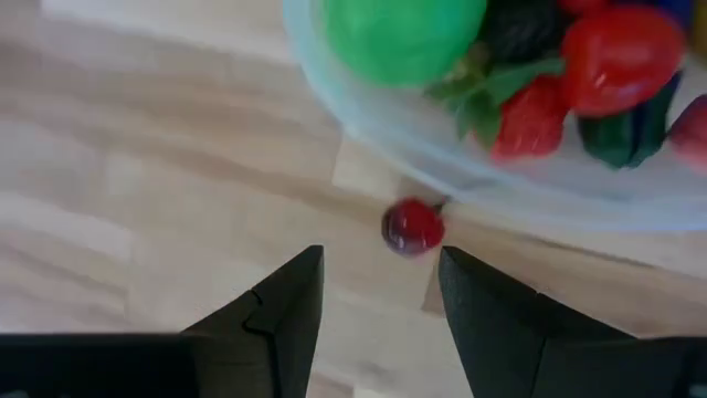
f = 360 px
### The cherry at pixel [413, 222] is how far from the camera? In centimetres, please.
13.2 cm

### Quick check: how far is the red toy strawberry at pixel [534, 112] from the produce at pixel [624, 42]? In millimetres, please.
24 mm

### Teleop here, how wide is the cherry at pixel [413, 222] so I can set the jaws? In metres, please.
0.024 m

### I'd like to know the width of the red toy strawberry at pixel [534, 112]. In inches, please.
0.7 in

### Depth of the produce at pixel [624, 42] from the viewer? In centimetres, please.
8.3 cm

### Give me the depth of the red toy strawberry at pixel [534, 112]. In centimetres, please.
9.8 cm

